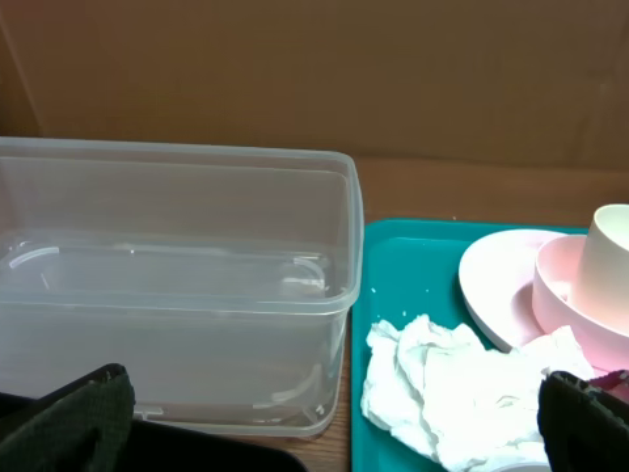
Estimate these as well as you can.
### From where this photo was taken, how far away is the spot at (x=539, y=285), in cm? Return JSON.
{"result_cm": 30.3}

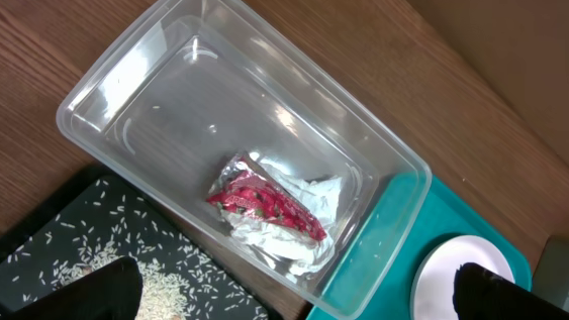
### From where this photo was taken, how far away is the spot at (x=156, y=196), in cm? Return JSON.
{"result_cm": 31.6}

